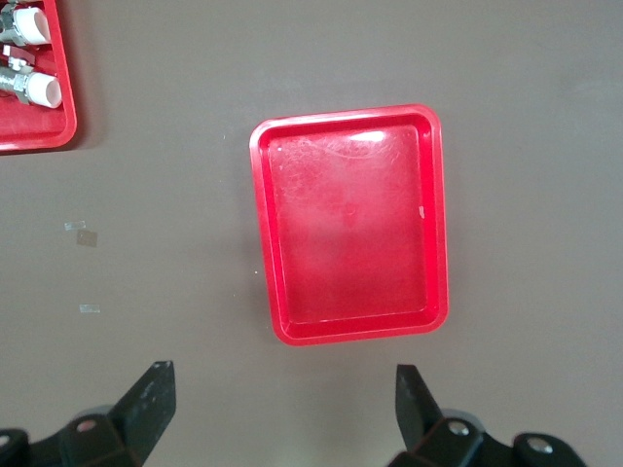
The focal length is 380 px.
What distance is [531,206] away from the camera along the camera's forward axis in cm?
56.6

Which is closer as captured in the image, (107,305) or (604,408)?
(107,305)

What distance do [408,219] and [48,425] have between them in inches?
26.74

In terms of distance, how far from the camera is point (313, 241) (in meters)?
0.572

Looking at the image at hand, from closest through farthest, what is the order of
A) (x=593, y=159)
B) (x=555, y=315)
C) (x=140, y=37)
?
(x=140, y=37), (x=593, y=159), (x=555, y=315)

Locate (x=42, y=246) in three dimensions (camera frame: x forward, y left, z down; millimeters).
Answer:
(569, 414, 18)

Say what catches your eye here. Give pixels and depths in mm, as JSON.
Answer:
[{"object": "red tray", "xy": [350, 225], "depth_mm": 568}]

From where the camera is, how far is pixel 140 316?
590mm

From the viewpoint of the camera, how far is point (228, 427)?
62.7 centimetres

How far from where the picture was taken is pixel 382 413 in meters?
0.626

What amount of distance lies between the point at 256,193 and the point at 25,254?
1.225 feet

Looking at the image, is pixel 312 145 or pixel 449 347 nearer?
pixel 312 145

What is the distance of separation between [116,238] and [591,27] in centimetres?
74.9

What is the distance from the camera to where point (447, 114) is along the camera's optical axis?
54.1 cm

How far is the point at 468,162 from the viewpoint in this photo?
21.77 inches

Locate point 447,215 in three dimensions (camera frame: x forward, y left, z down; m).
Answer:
(0.567, -0.201, -0.029)

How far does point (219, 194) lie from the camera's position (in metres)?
0.558

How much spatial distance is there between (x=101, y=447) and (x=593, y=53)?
2.284 ft
